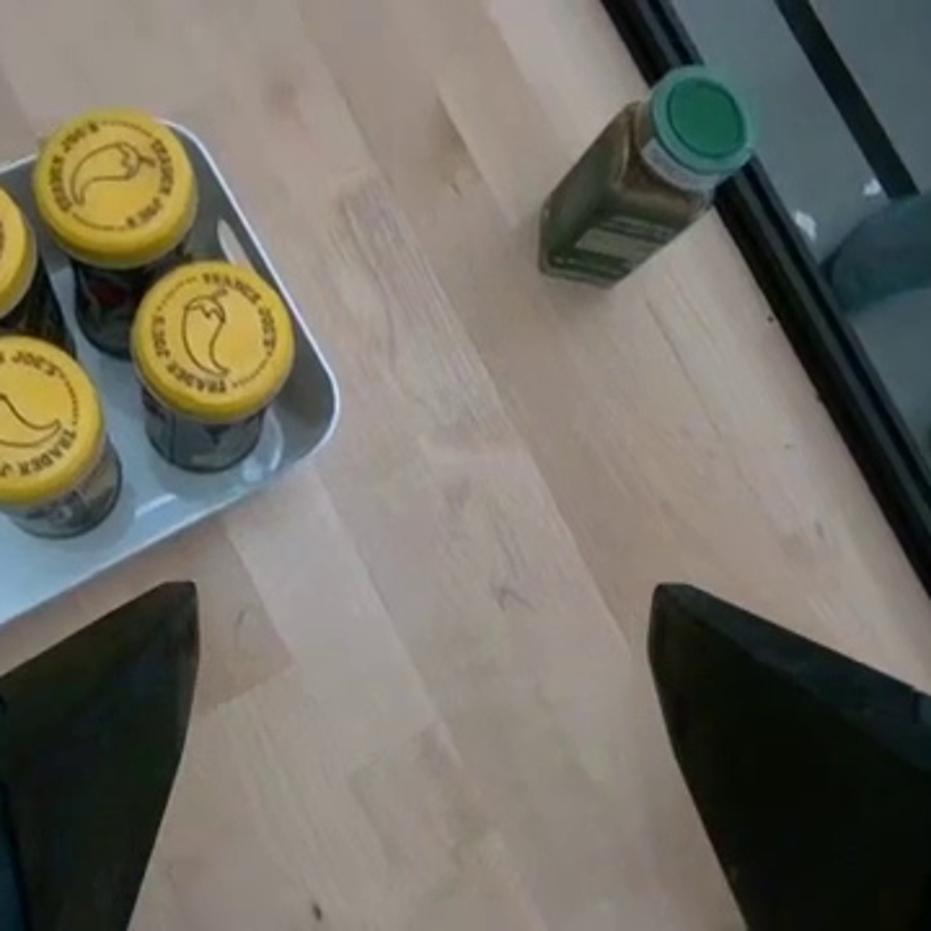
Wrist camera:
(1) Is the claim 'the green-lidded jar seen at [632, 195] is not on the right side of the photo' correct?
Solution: no
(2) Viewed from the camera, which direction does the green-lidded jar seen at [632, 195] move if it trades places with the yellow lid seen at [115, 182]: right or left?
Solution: left
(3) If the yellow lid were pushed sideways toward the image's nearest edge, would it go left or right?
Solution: left
